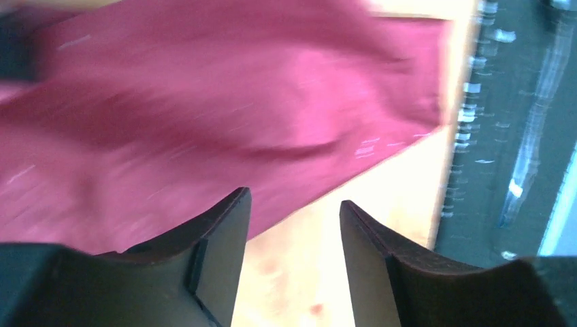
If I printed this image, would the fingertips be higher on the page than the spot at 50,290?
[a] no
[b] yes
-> b
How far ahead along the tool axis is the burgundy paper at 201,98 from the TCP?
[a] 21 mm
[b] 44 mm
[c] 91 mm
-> c
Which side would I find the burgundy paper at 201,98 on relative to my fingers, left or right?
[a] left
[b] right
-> a
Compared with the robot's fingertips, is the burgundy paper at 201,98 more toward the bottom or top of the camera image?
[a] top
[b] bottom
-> a
